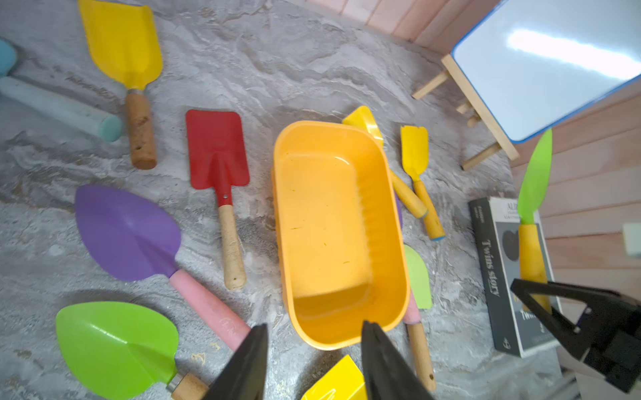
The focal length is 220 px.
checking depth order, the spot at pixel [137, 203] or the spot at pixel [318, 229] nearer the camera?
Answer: the spot at pixel [137, 203]
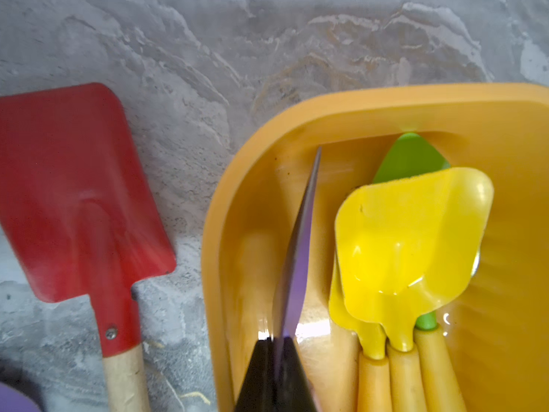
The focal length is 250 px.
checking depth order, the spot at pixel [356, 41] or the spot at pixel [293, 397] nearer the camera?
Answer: the spot at pixel [293, 397]
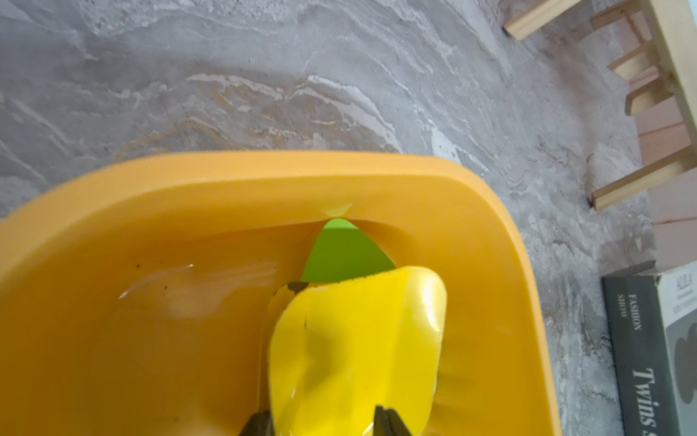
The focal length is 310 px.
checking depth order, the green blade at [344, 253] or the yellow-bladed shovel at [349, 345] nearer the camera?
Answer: the yellow-bladed shovel
